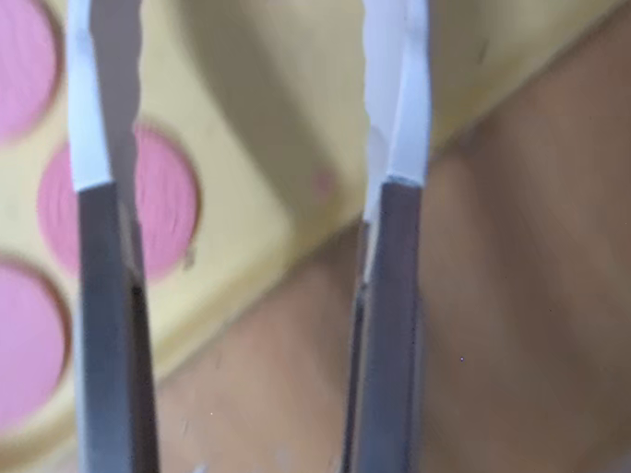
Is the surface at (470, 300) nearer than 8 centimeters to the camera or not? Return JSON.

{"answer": false}

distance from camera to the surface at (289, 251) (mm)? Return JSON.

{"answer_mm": 174}

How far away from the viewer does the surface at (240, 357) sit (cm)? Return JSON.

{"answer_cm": 17.6}

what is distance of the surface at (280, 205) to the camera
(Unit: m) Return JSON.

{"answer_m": 0.174}

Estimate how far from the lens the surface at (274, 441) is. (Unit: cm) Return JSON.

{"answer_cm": 18.1}

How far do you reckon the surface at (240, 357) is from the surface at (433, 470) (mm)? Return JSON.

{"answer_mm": 66}

